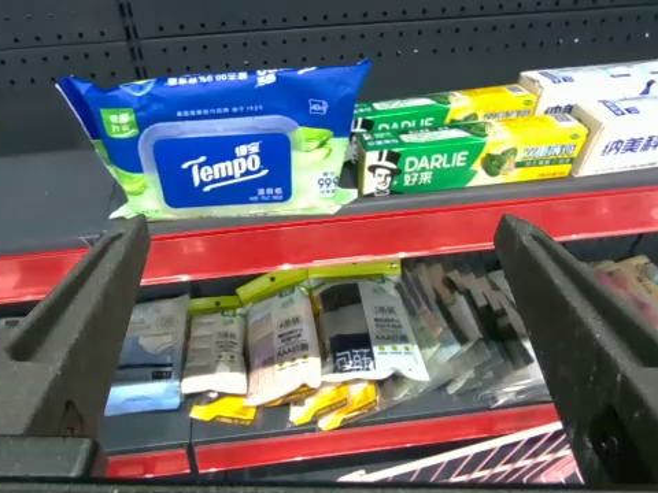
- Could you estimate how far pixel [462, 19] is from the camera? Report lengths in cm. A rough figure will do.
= 60
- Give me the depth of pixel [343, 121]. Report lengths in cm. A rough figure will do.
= 34
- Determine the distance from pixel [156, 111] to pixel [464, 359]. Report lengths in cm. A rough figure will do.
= 63
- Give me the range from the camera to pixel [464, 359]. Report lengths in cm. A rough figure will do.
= 76
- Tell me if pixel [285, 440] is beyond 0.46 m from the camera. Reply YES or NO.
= YES.
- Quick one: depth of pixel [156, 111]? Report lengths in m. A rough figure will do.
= 0.30
